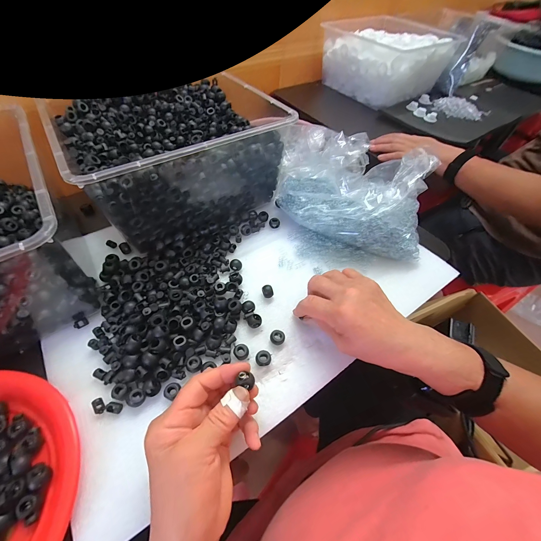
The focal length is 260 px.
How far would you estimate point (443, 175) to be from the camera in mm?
548

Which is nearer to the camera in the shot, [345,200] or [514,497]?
[514,497]

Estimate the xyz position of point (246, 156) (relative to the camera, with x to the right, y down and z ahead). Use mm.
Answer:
(-33, -158, 359)

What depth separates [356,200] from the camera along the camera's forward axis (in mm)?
356

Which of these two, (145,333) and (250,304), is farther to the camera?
(250,304)

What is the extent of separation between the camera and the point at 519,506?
0.172 metres

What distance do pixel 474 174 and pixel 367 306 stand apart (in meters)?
0.442

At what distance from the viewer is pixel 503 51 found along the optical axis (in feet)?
2.539

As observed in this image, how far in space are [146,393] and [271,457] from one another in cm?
74.5

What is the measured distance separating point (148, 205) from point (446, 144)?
58.9cm

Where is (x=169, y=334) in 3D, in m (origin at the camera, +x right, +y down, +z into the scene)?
(-0.115, 0.073, 0.297)

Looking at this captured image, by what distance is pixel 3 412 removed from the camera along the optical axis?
26.2 centimetres

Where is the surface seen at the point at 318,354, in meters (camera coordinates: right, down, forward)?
(0.057, 0.101, 0.312)

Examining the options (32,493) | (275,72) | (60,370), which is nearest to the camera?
(32,493)

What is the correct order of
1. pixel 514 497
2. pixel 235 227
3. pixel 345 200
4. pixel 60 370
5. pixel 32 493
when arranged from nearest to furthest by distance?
1. pixel 514 497
2. pixel 32 493
3. pixel 60 370
4. pixel 345 200
5. pixel 235 227

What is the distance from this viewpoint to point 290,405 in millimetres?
279

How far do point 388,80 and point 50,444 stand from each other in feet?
3.074

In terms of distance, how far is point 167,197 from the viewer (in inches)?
13.07

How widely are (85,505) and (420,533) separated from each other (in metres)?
0.270

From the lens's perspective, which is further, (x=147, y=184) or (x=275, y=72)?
(x=275, y=72)

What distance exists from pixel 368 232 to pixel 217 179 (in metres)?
0.223

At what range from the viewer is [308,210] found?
39.6 centimetres

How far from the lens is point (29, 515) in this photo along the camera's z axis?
219mm
